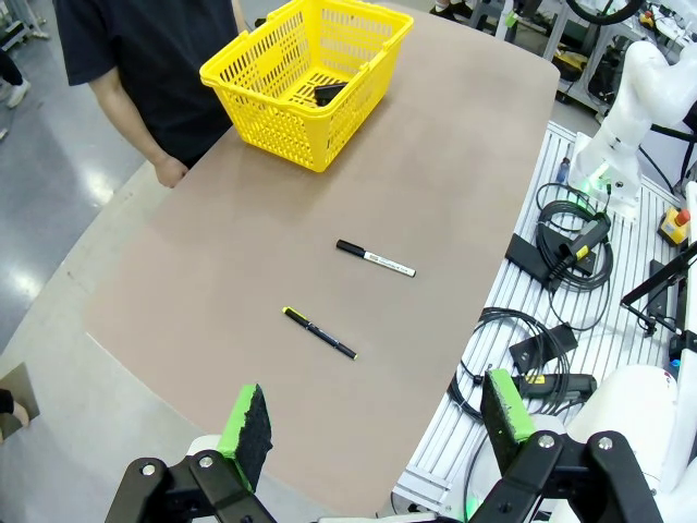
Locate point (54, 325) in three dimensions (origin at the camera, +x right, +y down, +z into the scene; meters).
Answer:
(-1.362, 0.275, 1.477)

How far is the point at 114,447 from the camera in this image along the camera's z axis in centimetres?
126.4

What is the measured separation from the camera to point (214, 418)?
20.85 inches

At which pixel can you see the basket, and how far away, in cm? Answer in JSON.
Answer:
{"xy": [286, 109], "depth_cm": 53.8}

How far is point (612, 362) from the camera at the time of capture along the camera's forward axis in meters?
0.708

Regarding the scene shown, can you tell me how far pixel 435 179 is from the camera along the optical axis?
0.715m

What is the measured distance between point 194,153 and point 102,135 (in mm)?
1630

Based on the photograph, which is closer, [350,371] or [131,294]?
[350,371]

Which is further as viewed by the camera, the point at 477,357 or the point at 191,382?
the point at 477,357

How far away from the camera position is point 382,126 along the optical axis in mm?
771

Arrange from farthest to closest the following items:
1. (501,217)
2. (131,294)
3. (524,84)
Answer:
(524,84) > (501,217) > (131,294)

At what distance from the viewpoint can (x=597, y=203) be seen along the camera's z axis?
0.864m

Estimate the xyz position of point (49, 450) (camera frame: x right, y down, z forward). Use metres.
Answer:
(-1.288, 0.798, 1.226)

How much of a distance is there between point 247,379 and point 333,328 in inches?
5.94

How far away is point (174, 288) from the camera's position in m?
0.617

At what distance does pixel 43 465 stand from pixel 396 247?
1758 mm

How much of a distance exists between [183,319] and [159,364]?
83mm

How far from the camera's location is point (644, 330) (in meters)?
0.734
